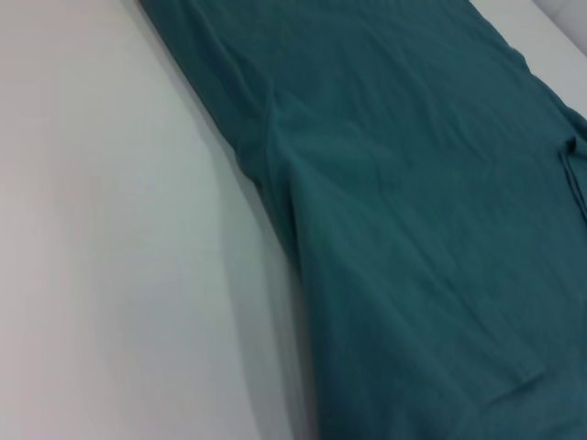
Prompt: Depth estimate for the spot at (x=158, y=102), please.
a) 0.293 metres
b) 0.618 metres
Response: a

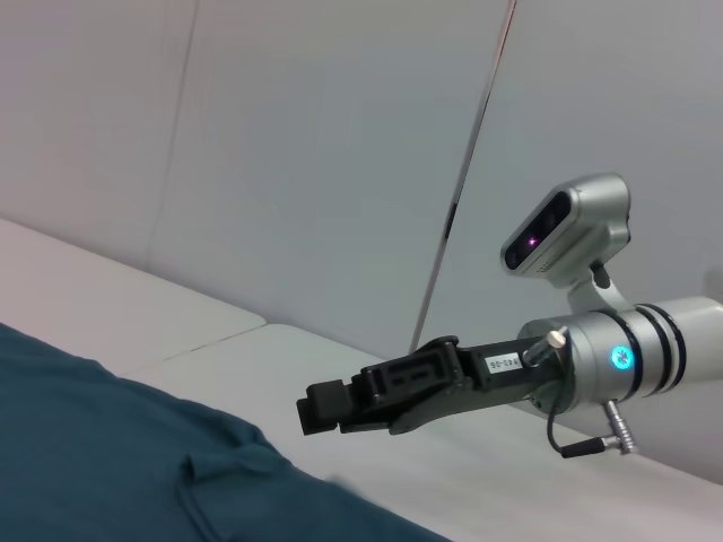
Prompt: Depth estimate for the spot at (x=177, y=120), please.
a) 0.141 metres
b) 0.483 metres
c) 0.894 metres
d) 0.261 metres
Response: c

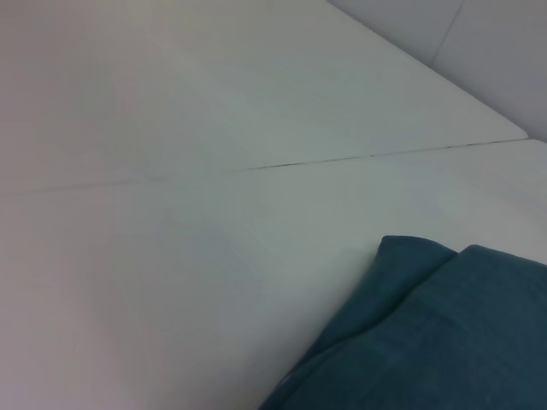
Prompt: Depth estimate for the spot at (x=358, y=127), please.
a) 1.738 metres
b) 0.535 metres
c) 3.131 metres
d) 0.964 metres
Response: b

